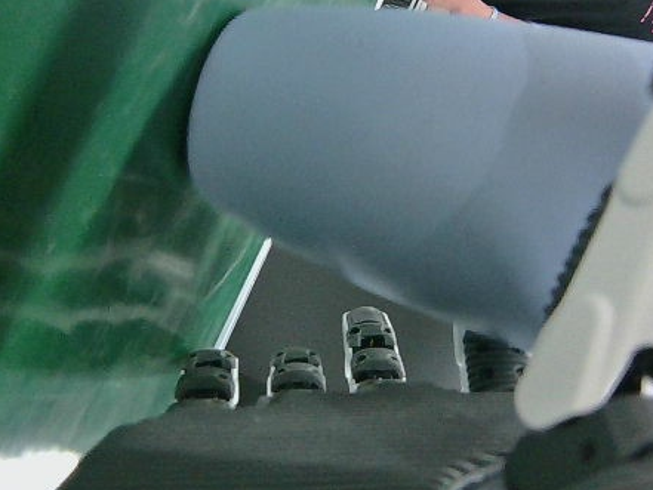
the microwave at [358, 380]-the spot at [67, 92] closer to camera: no microwave visible
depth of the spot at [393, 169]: 5.2 inches
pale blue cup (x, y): [404, 160]
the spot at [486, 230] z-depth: 4.9 inches
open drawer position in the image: not found
